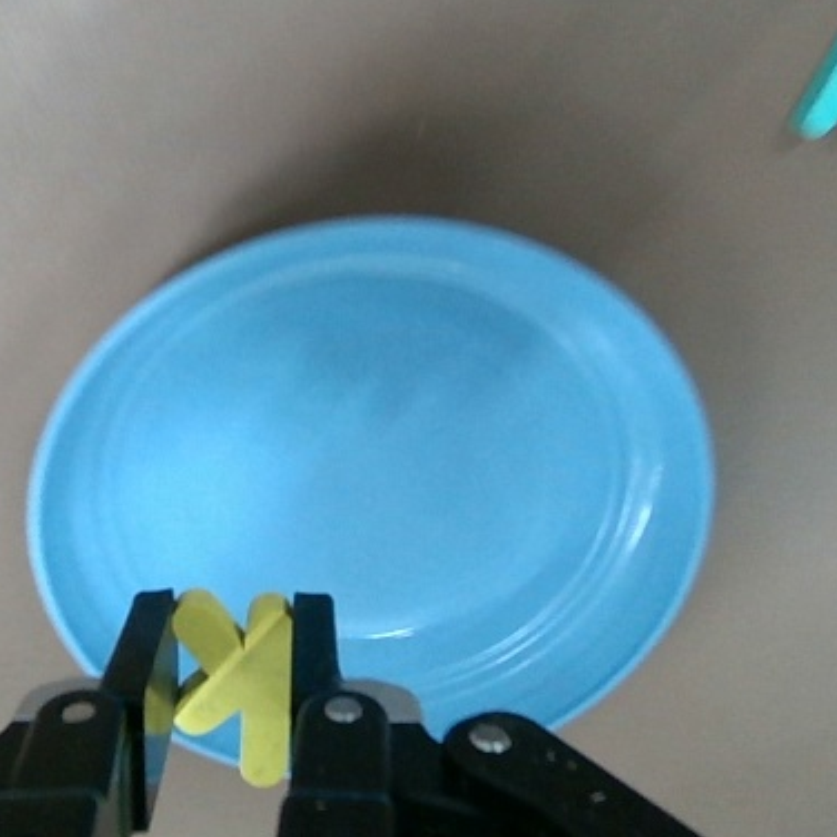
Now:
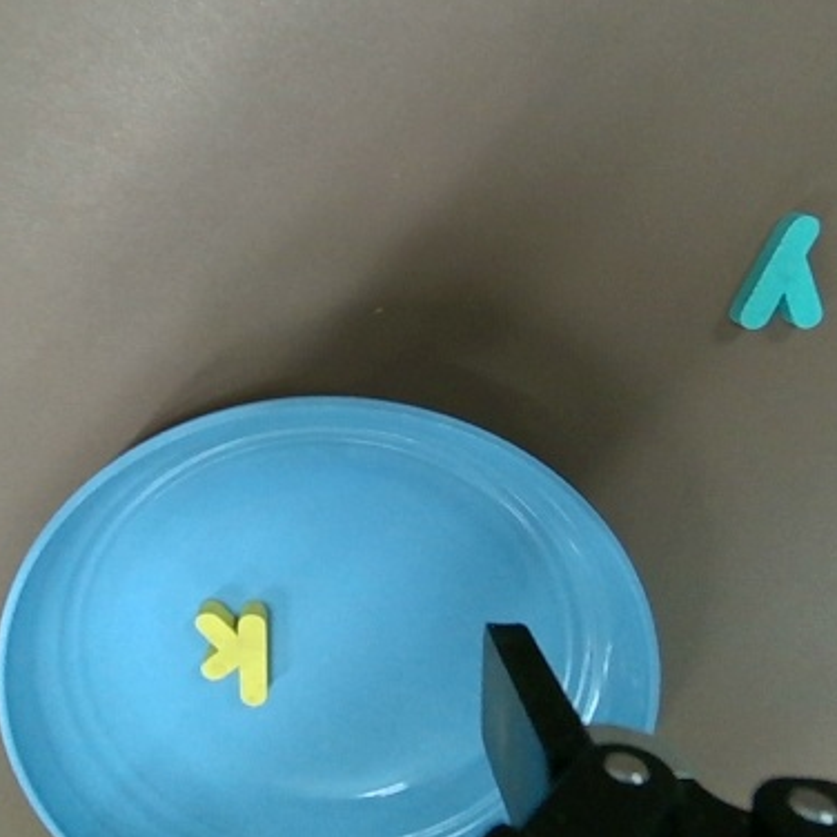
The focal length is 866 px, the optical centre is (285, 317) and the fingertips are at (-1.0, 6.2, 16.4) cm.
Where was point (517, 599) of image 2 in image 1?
[563, 426]
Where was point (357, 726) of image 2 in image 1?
[397, 565]
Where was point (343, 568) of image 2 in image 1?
[381, 408]
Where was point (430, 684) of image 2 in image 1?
[472, 516]
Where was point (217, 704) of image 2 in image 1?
[249, 545]
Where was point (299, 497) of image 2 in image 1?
[330, 335]
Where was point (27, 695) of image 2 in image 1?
[64, 553]
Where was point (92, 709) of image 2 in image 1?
[125, 562]
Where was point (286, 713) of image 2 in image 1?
[324, 554]
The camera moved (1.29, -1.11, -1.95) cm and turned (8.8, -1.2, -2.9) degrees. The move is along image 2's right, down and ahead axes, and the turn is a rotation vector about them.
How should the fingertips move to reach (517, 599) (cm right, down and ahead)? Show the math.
Same point in image 1: (563, 426)
Lens distortion: small
Corrected for the turn = (563, 426) rotated by (-8.8, 1.2, 2.9) degrees = (583, 581)
Parallax in x = 583 - 517 = 66 px
Pixels from centre = 583 - 285 = 298 px
Depth = (focal length * move right - pixels from centre * move ahead) / parallax = (866 * 1.29 - 298 * (-1.95)) / 66 = (1117.14 - (-581.1)) / 66 = 1698.24 / 66 = 25.7 cm
Right of the camera = (x - centre x) * depth / focal length = (517 - 285) * 25.7 / 866 = 6.9 cm
Down from the camera = (y - centre y) * depth / focal length = (599 - 317) * 25.7 / 866 = 8.4 cm
From the fingertips = (right, down, depth) - fingertips = (6.9, 8.4, 25.7) - (-1.0, 6.2, 16.4) = (7.9, 2.2, 9.3) cm
Is that point where the fingertips would close? no
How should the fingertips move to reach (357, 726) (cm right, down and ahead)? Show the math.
Same point in image 1: (397, 565)
Lens distortion: small
Corrected for the turn = (397, 565) rotated by (-8.8, 1.2, 2.9) degrees = (406, 724)
Parallax in x = 406 - 357 = 49 px
Pixels from centre = 406 - 285 = 121 px
Depth = (focal length * move right - pixels from centre * move ahead) / parallax = (866 * 1.29 - 121 * (-1.95)) / 49 = (1117.14 - (-235.95)) / 49 = 1353.09 / 49 = 27.6 cm
Right of the camera ~ 2.3 cm
Down from the camera ~ 13.2 cm
From the fingertips = (right, down, depth) - fingertips = (2.3, 13.2, 27.6) - (-1.0, 6.2, 16.4) = (3.3, 7.0, 11.2) cm
Is that point where the fingertips would close? no
